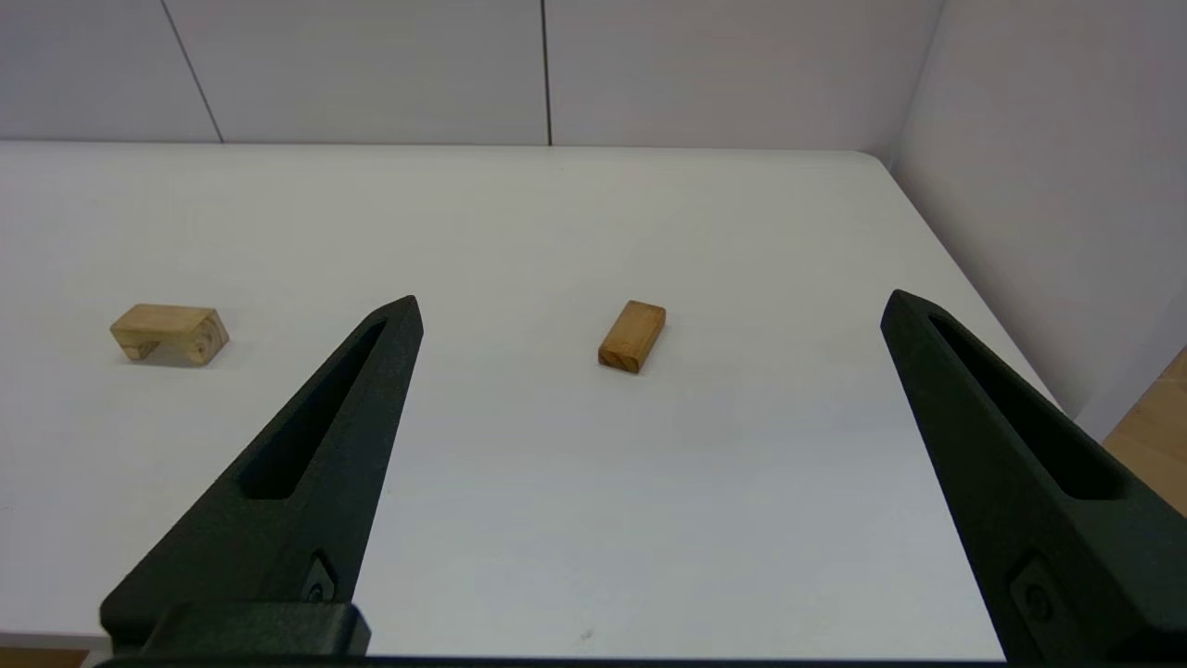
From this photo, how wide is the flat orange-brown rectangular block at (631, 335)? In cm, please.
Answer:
Around 3.0 centimetres, I'd say.
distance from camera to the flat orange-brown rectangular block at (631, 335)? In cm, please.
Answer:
That's 37.7 centimetres.
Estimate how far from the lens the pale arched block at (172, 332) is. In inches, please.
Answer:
14.6 inches or so.
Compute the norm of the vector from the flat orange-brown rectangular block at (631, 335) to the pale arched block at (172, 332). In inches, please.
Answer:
Straight line: 11.3 inches.
